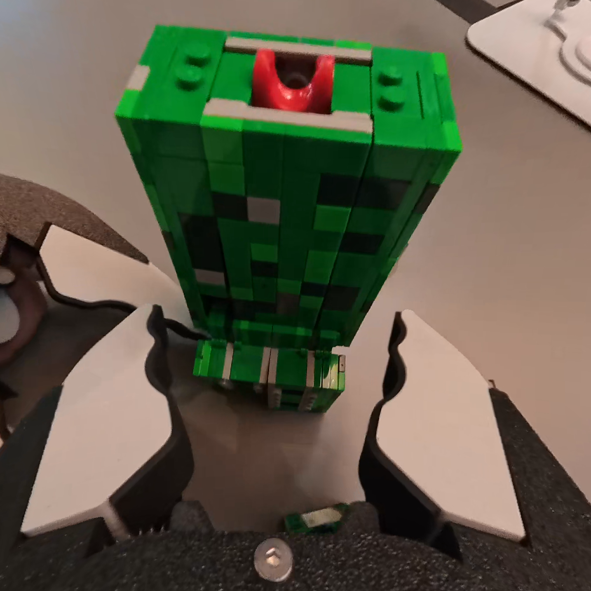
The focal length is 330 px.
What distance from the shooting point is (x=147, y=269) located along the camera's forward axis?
0.154m

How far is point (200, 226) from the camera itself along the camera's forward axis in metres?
0.088

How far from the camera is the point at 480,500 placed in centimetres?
6.0

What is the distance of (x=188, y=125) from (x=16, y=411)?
0.628ft

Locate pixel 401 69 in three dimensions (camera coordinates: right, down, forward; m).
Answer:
(0.021, -0.046, 0.075)

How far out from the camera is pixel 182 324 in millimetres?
158

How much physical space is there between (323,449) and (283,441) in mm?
22

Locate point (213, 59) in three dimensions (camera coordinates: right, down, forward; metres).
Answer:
(-0.018, -0.048, 0.074)

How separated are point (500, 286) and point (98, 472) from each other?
0.812ft

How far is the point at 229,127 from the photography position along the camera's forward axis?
65mm

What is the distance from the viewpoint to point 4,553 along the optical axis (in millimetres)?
46

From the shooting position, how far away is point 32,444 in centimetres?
6.4

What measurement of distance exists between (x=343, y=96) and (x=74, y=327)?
19.6 cm

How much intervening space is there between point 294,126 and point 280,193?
15mm

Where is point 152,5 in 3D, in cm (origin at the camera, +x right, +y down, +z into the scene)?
(-14.6, -28.6, 35.6)

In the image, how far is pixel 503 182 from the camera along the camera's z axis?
27.8cm

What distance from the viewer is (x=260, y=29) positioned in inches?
13.80

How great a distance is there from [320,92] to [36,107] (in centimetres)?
31.8
